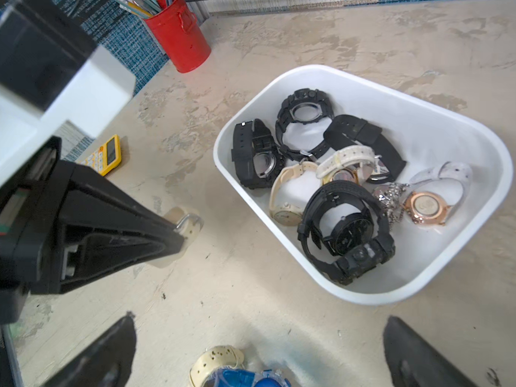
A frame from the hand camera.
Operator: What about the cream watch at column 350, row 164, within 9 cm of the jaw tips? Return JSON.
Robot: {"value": false}
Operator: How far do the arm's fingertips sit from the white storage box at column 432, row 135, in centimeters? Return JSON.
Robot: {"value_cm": 22.2}
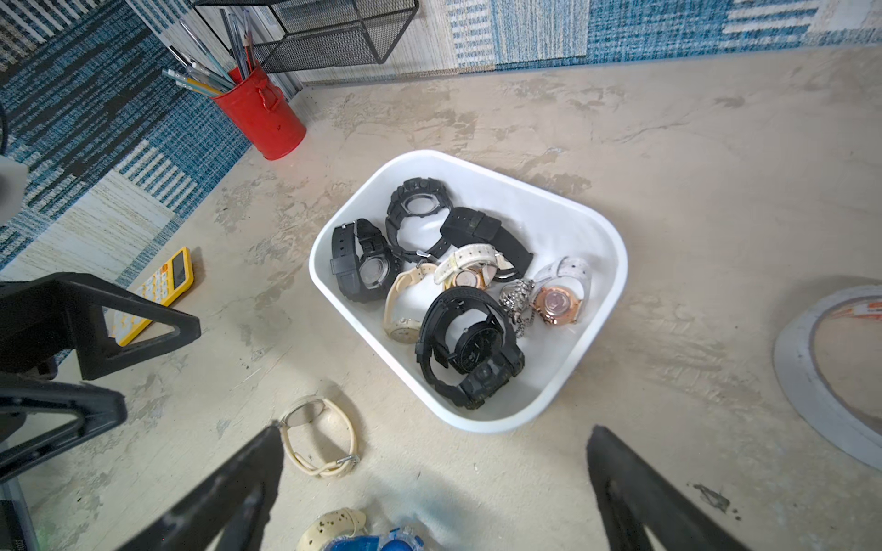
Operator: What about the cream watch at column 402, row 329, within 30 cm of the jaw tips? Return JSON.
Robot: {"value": true}
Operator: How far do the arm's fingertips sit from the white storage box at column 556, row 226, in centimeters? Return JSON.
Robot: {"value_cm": 20.1}
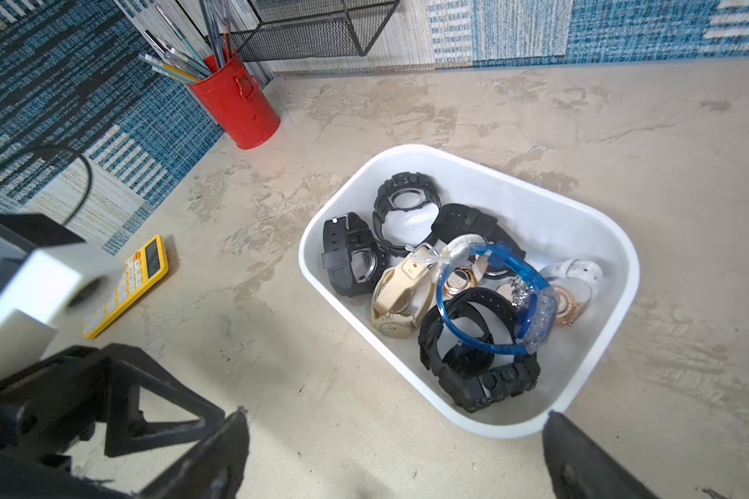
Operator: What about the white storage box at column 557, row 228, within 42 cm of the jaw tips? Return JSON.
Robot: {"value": true}
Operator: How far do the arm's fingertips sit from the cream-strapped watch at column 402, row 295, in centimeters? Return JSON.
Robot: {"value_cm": 15.5}
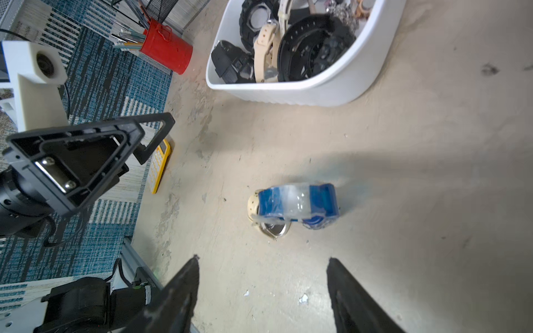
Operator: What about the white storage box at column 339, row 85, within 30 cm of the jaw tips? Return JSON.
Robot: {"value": true}
